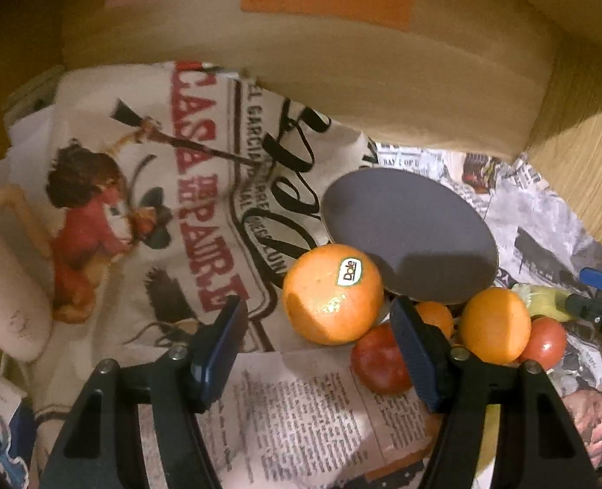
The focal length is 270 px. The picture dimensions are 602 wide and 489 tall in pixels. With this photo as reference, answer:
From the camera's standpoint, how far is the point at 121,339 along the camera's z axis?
0.151 meters

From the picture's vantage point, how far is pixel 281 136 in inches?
9.25

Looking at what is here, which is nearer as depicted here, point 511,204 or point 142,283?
point 142,283

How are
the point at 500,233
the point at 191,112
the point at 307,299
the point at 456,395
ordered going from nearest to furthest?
the point at 456,395, the point at 307,299, the point at 191,112, the point at 500,233

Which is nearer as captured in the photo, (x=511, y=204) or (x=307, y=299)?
(x=307, y=299)

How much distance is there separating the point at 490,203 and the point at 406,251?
22.3cm

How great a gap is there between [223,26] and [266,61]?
7.0 cm

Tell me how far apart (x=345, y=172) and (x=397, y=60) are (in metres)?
0.170

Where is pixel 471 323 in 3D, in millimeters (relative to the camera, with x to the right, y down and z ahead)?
(121, 59, 158)

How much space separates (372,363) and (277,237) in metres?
0.142

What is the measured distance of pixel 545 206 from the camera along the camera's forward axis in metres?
0.325

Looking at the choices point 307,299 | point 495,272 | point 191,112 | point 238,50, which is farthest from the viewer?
point 238,50

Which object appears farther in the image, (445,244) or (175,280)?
(445,244)

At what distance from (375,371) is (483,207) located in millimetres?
318

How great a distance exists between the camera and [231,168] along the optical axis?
0.227 meters

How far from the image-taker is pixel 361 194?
287 mm

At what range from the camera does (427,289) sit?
20.1 cm

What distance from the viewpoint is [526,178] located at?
0.363 meters

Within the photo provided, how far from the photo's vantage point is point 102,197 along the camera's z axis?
0.185m

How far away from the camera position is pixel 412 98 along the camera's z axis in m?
0.306

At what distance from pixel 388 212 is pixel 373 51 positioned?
0.672 feet

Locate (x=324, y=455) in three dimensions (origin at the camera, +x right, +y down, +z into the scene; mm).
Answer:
(11, 124, 120)

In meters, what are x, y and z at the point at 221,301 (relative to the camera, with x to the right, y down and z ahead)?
(-0.062, 0.044, 0.196)
